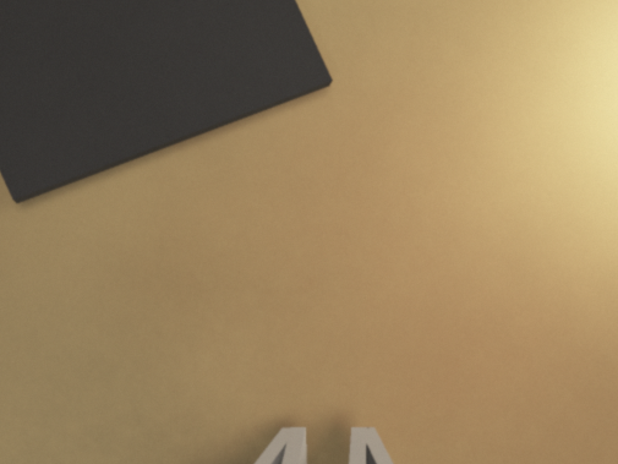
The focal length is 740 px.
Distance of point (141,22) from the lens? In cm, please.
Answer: About 16.6 centimeters
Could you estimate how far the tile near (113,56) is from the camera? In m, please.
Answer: About 0.163 meters
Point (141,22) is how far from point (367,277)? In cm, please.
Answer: About 7.4 centimeters
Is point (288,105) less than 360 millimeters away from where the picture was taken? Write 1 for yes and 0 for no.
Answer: 1
